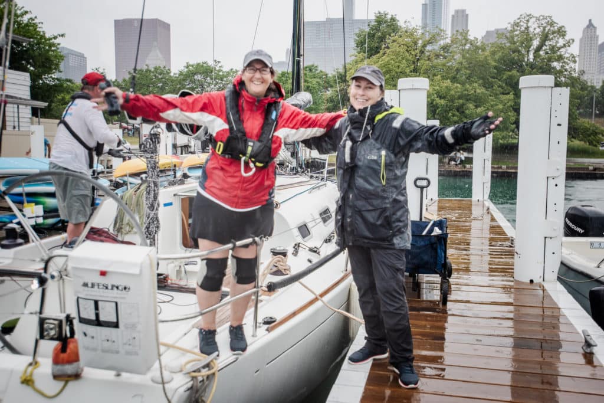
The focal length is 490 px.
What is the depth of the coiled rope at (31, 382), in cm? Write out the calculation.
Opposite edges: (24, 368), (62, 392)
Physical size ≈ 21.8 cm
Size in pixels = √((62 − 24)² + (392 − 368)²) = 45 px
Distance from the camera = focal length × physical size ÷ size in pixels = 490 × 21.8 ÷ 45 = 237.4 cm
